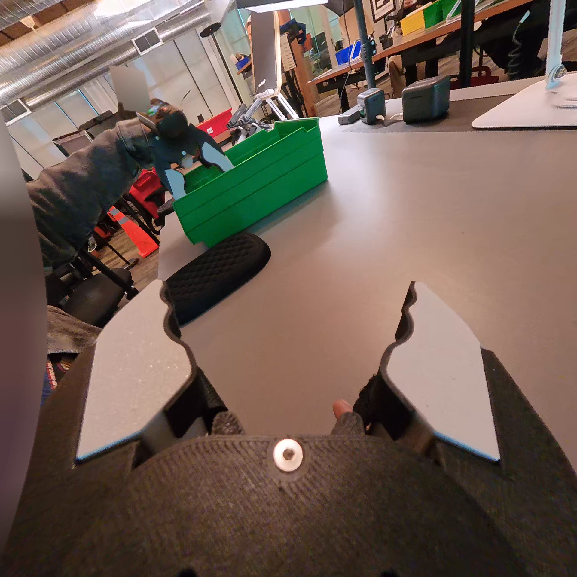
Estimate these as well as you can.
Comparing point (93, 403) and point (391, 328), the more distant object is point (391, 328).
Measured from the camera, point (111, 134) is 0.419 m away.
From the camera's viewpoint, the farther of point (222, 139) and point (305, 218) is point (222, 139).
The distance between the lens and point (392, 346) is 0.084 m.
